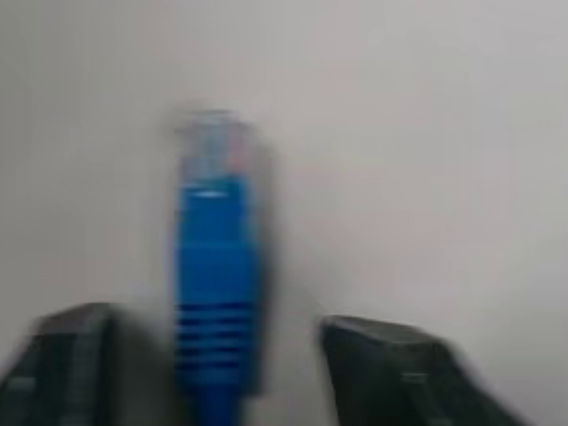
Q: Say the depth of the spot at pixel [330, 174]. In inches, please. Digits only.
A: 4.6
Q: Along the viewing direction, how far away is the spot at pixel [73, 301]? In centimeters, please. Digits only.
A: 10.3
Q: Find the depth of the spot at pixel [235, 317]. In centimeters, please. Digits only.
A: 10.3
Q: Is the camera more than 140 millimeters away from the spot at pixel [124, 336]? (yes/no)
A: no
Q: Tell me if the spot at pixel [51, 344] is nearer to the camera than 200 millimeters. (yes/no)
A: yes
